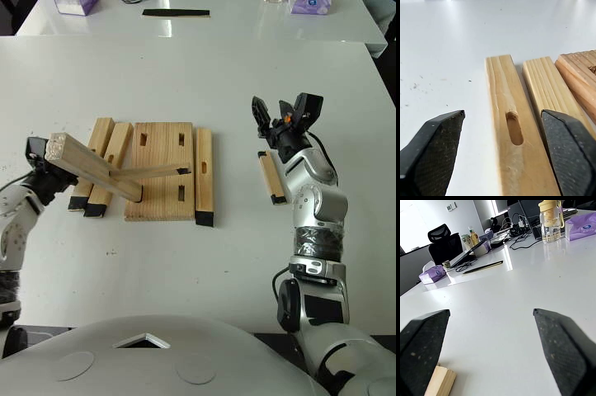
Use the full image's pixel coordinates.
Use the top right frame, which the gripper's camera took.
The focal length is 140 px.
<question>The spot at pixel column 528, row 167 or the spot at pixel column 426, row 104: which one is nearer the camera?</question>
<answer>the spot at pixel column 528, row 167</answer>
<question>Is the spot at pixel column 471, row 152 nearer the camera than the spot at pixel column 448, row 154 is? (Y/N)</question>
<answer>N</answer>
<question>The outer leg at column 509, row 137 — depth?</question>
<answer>10.5 cm</answer>
